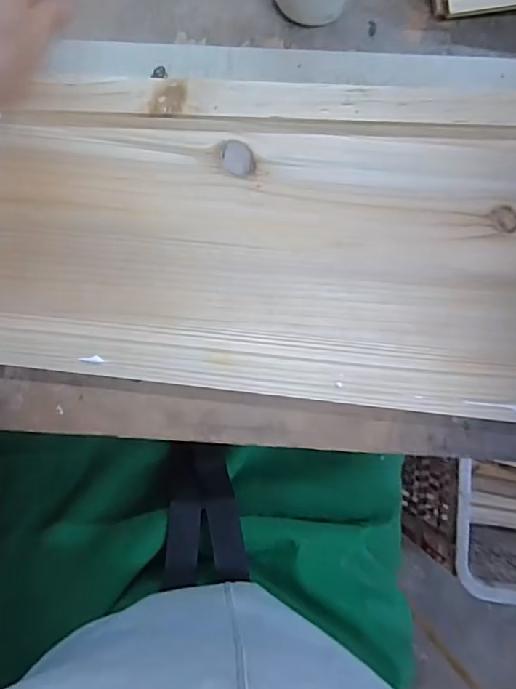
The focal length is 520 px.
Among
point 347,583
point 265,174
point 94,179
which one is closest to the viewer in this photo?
point 94,179

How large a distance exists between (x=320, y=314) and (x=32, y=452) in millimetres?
273

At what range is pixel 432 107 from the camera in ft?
1.299

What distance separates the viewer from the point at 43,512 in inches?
17.36

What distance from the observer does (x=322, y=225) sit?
38.9 cm

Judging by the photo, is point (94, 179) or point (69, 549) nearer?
point (94, 179)

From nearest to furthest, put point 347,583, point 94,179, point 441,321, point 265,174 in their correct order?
1. point 94,179
2. point 265,174
3. point 441,321
4. point 347,583

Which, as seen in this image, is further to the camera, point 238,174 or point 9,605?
point 9,605

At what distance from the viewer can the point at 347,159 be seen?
390mm

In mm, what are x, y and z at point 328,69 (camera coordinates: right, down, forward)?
(52, -208, 378)

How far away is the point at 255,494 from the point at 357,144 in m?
0.285

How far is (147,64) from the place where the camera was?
34.8 cm

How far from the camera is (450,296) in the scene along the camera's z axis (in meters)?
0.422

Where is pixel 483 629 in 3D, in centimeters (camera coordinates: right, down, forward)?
(41.0, 52.1, 121.4)

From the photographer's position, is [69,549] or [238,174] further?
[69,549]

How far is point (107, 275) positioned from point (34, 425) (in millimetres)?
114

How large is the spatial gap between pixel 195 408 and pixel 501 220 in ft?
0.886

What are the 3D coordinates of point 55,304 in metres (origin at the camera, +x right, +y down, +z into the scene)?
(-0.144, -0.029, 0.352)

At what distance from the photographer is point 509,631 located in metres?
1.227

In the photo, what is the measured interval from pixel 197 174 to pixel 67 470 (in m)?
0.275

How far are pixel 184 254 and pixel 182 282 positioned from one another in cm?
2.0

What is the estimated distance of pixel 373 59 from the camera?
1.264 ft

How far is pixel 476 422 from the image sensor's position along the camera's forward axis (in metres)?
0.431
